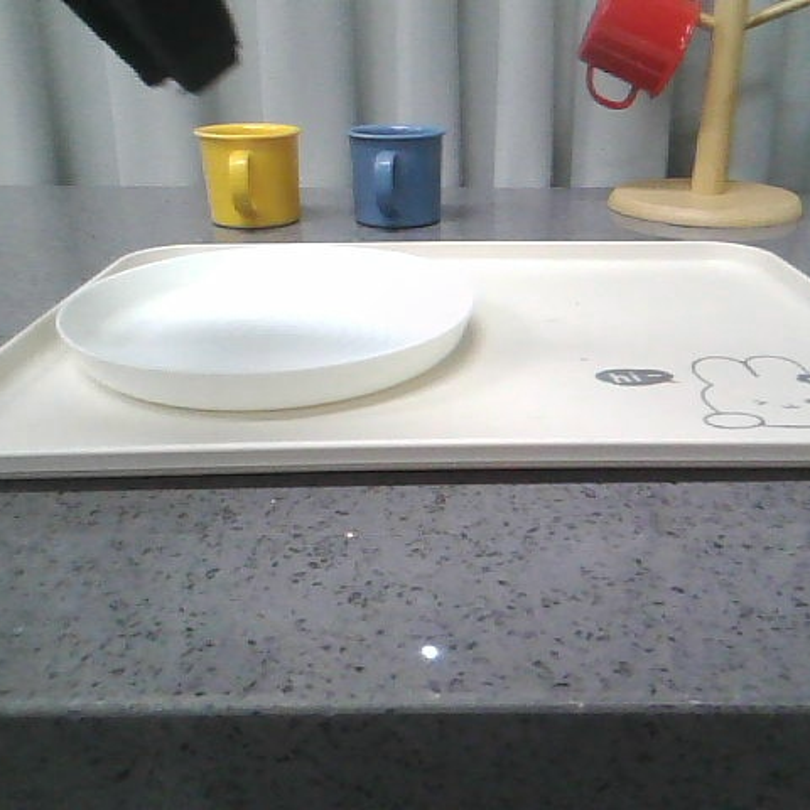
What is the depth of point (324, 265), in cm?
46.3
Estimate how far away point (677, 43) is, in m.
0.607
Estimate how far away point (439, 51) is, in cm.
73.2
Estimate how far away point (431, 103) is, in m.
0.746
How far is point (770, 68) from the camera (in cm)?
75.7
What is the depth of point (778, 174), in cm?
82.0
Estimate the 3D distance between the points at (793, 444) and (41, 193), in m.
0.749
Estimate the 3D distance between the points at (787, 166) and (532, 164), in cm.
26.2
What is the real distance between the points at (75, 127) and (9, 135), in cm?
7.7
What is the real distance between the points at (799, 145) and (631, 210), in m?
0.275
